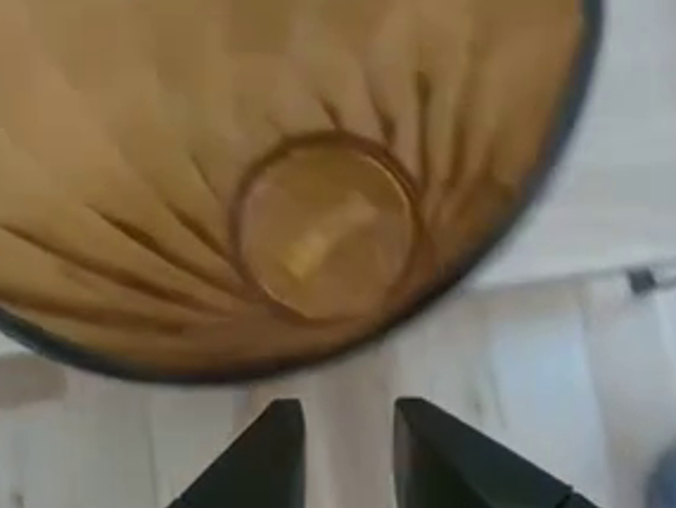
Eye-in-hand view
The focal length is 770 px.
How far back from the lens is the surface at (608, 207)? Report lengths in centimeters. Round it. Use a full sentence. The camera sees the surface at (608, 207) at a depth of 24cm.
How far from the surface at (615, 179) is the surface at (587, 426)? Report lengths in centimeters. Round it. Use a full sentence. Taking depth into account, the surface at (587, 426) and the surface at (615, 179) are 17cm apart.
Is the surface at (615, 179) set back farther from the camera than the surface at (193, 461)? Nope
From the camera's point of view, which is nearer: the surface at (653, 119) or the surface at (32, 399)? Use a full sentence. Comparing the surface at (653, 119) and the surface at (32, 399), the smaller distance from the camera belongs to the surface at (653, 119).
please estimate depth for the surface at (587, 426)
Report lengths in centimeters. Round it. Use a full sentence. Relative to the camera, the surface at (587, 426) sits at a depth of 37cm.
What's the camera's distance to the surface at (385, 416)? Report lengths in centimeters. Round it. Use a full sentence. The distance between the lens and the surface at (385, 416) is 37cm.
